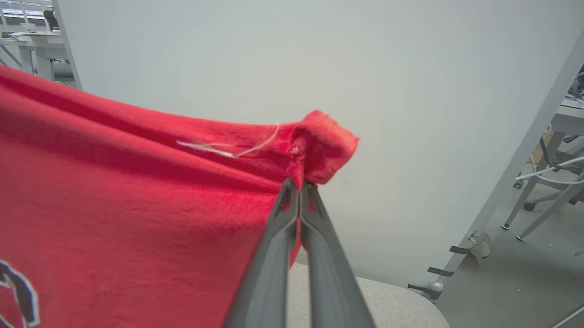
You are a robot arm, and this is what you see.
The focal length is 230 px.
What is the distance between the surface at (438, 246) and the surface at (362, 71), measured point to point? Answer in inches. Number only.
19.2
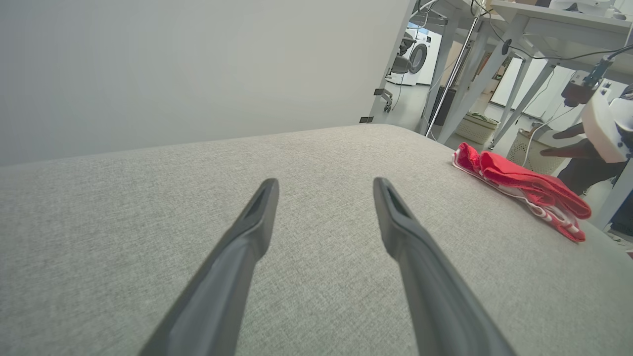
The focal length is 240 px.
What is the distance between the surface at (334, 244) and the surface at (239, 22), measured point to point? Answer in inches. Number only.
17.2
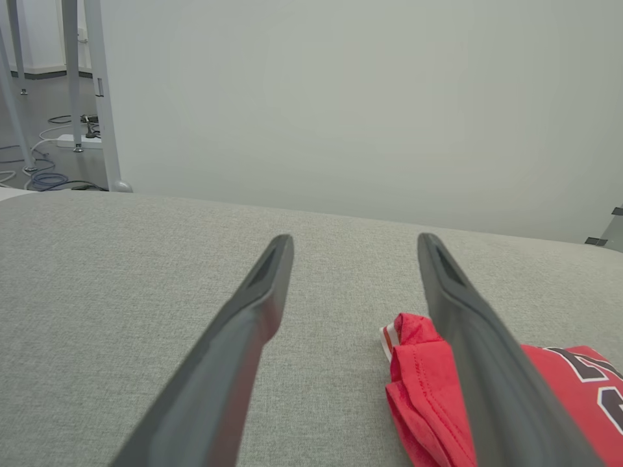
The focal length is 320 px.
What is the distance between the surface at (281, 71) and the surface at (343, 275), measured point to point? Answer in inches. Number only.
17.3
